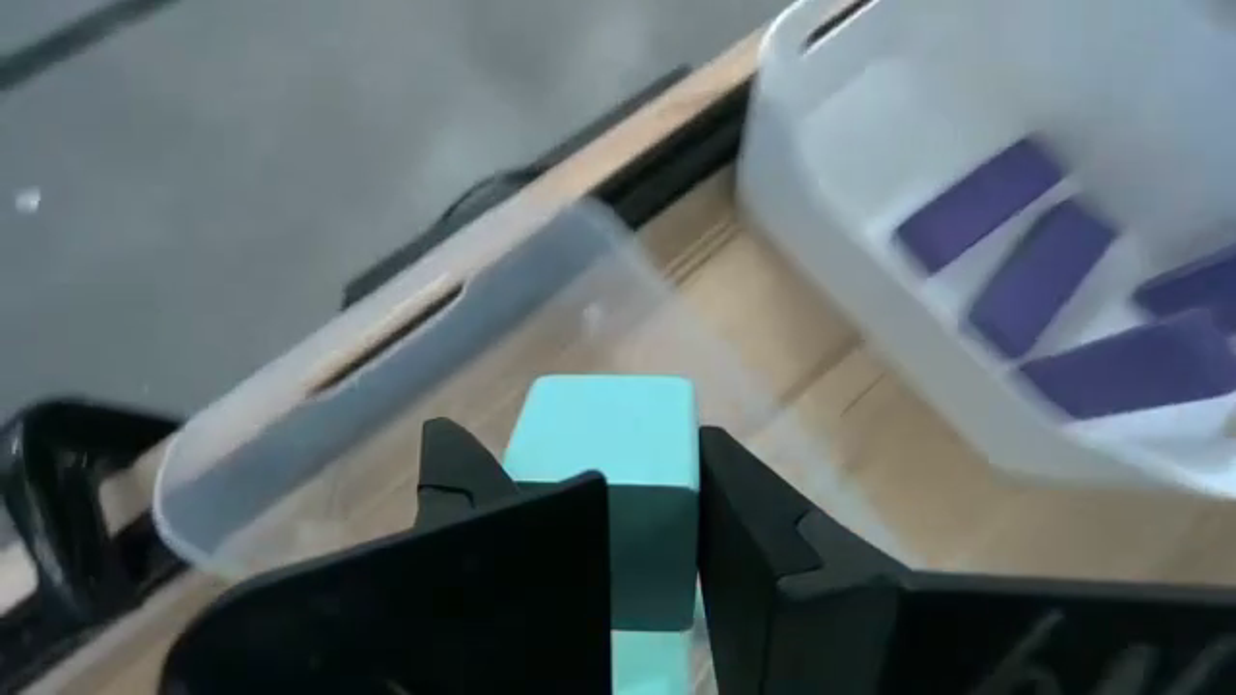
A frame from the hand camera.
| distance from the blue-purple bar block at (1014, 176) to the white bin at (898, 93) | 6.5 cm |
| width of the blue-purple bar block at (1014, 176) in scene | 2.4 cm |
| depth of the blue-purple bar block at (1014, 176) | 26.0 cm |
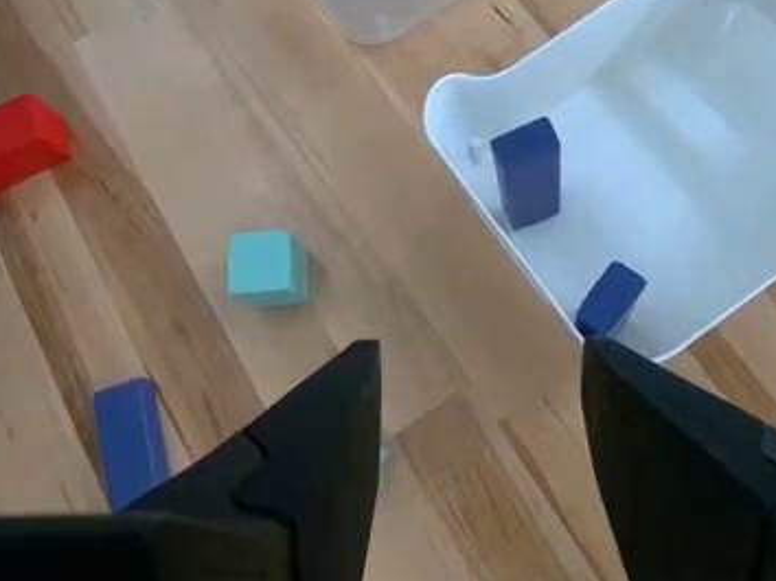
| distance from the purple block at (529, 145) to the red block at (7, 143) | 27.8 cm |
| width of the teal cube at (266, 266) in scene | 3.6 cm |
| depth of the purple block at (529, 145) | 27.3 cm |
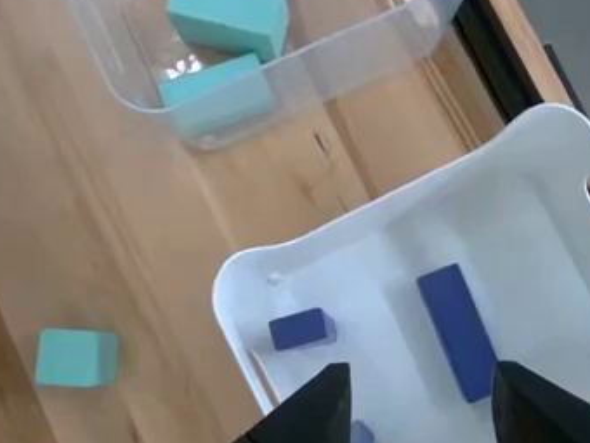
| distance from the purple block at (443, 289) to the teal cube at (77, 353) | 19.9 cm |
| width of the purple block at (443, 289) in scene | 2.4 cm |
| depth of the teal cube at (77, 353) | 29.4 cm |
